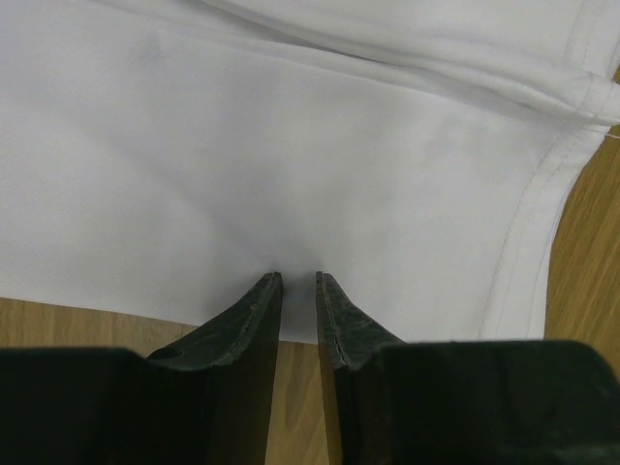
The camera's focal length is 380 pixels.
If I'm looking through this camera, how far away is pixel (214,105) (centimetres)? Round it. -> about 13 centimeters
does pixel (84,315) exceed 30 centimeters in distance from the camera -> no
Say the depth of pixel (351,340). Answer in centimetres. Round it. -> about 8 centimeters
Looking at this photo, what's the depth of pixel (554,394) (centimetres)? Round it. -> about 3 centimeters
